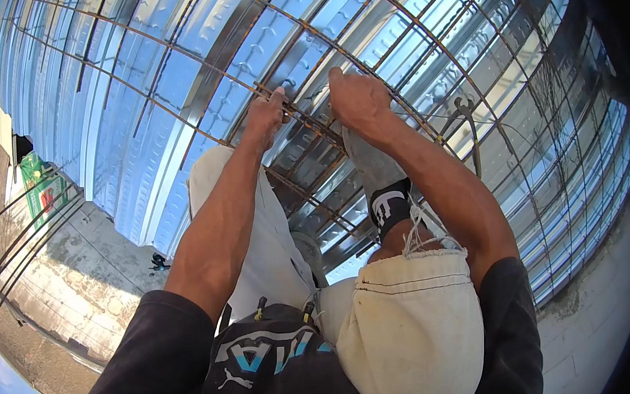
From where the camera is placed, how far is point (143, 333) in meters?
0.153

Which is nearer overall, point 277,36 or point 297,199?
point 277,36

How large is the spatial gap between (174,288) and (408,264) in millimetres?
222

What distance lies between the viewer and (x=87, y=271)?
3.445 m

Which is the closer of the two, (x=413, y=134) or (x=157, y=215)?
(x=413, y=134)

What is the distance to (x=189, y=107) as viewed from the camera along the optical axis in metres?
0.472

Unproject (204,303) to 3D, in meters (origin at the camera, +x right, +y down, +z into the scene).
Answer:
(-0.111, 0.111, 0.213)

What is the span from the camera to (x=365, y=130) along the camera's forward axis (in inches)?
12.48

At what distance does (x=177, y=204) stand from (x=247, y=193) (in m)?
0.473

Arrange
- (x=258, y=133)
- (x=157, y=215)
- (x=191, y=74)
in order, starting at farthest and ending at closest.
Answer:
(x=157, y=215), (x=191, y=74), (x=258, y=133)

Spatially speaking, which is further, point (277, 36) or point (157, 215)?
point (157, 215)

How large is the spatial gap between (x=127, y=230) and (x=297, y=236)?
0.631m

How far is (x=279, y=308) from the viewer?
331mm

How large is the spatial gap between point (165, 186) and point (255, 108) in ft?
1.365

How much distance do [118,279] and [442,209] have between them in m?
5.913

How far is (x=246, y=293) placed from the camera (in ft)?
1.262

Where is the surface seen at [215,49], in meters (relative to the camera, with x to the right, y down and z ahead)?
(-0.192, -0.307, 0.399)

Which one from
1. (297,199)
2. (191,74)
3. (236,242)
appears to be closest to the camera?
(236,242)

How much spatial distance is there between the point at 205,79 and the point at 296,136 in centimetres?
24.1

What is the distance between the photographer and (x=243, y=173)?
341 mm

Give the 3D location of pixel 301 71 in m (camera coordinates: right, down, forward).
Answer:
(-0.022, -0.264, 0.462)

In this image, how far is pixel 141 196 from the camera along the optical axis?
0.597 m

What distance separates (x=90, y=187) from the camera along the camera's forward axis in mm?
630
